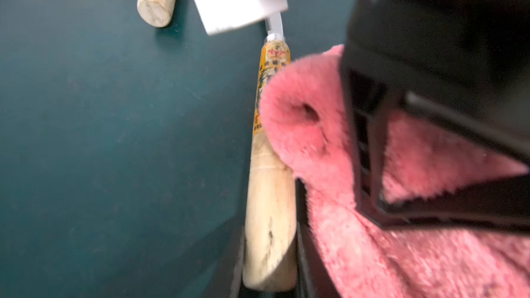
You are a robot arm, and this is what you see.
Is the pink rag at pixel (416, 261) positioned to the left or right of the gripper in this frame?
right
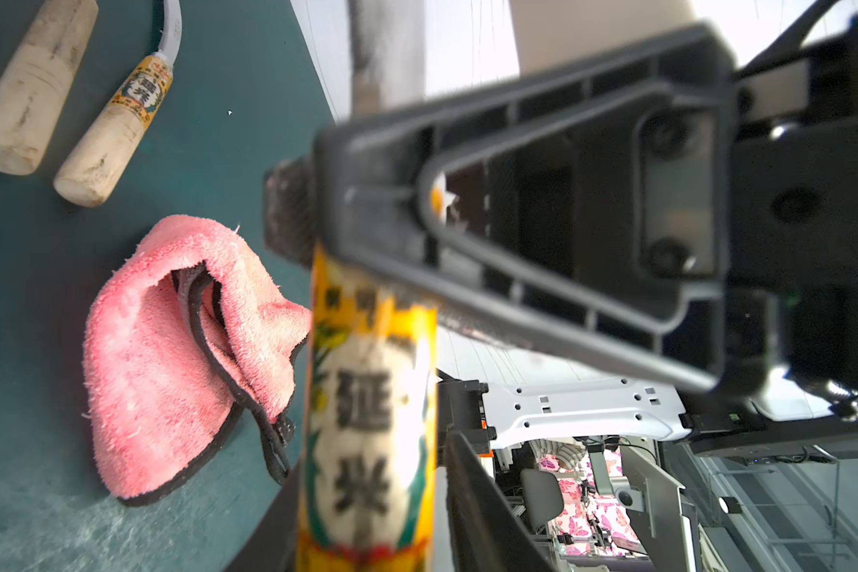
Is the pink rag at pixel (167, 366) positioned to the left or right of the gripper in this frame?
left
